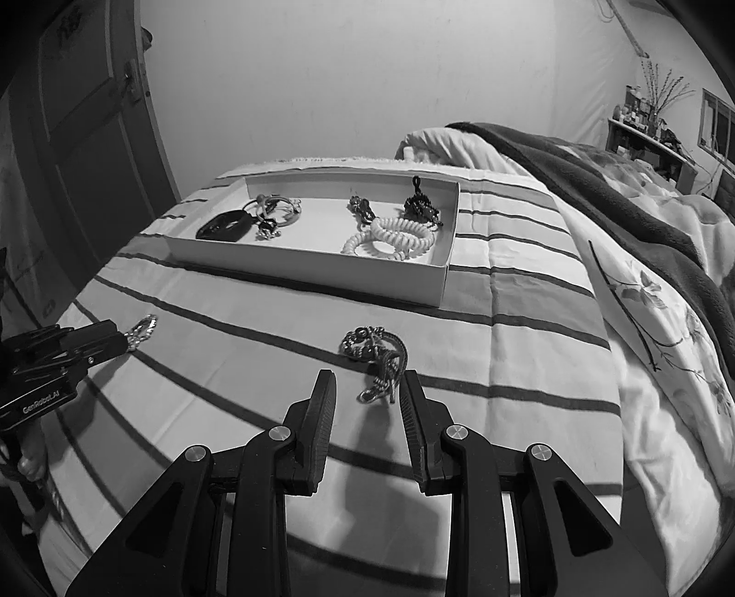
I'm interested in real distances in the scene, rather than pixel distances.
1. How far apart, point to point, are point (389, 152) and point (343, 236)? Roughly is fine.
approx. 1.21 m
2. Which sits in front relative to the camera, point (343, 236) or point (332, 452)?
point (332, 452)
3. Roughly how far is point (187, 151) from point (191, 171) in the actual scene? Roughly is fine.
approx. 0.11 m
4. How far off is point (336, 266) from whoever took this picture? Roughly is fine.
approx. 0.18 m
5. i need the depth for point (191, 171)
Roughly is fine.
approx. 1.07 m
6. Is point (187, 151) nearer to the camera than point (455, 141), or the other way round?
point (455, 141)
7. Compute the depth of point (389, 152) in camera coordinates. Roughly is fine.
approx. 1.23 m
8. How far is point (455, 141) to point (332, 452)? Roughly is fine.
approx. 0.63 m
